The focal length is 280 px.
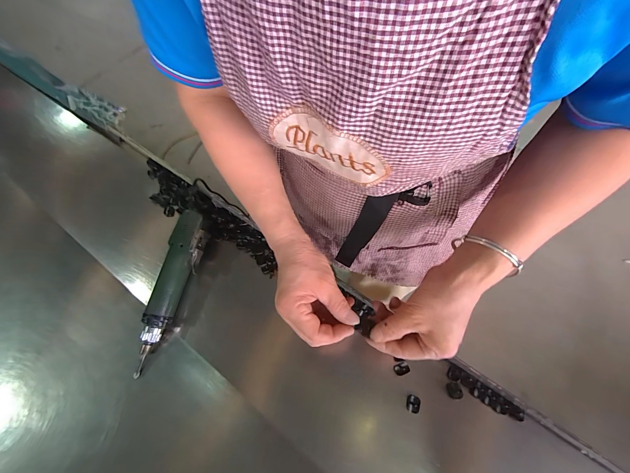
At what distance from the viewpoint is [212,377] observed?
1943mm

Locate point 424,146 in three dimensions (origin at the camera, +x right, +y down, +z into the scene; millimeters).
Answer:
(77, -63, 197)

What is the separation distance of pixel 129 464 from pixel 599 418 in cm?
208.2

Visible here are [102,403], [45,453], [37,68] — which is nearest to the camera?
[37,68]

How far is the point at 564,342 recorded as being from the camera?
3.917 ft

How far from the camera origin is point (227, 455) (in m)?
1.89

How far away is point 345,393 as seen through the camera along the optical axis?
3.855 feet

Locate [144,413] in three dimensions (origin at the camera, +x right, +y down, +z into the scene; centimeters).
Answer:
(-94.2, 98.0, 155.2)

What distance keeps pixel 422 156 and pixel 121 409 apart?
1.92 meters

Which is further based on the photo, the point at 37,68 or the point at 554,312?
the point at 554,312

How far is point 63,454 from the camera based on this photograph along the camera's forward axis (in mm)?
1182

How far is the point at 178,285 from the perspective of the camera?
432 mm

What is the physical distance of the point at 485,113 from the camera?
0.548 feet

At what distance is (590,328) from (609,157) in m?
1.38

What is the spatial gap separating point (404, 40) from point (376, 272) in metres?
0.51

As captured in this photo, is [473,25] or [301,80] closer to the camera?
[473,25]

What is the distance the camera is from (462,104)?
164 mm

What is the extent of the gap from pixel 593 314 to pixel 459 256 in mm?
1407

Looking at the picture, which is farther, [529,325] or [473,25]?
[529,325]

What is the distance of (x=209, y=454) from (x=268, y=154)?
2.26 metres

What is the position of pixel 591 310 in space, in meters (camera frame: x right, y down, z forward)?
(1.188, 0.318, 1.206)

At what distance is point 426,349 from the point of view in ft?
0.95

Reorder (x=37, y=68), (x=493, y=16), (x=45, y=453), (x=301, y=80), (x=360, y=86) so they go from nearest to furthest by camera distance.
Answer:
(x=493, y=16) < (x=360, y=86) < (x=301, y=80) < (x=37, y=68) < (x=45, y=453)
